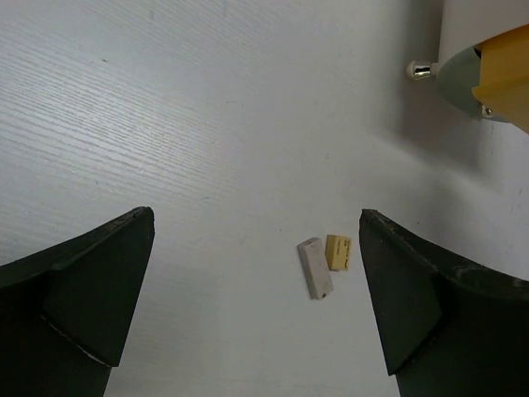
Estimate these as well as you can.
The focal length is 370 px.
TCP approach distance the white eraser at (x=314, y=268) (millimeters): 66
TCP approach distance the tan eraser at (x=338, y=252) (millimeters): 84
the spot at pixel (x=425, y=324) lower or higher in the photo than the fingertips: lower
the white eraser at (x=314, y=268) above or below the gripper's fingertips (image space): below
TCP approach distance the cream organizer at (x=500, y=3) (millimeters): 253
